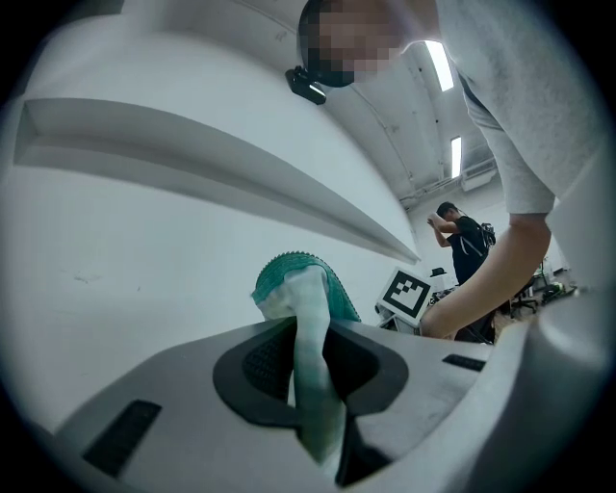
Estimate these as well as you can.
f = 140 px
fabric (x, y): (310,317)
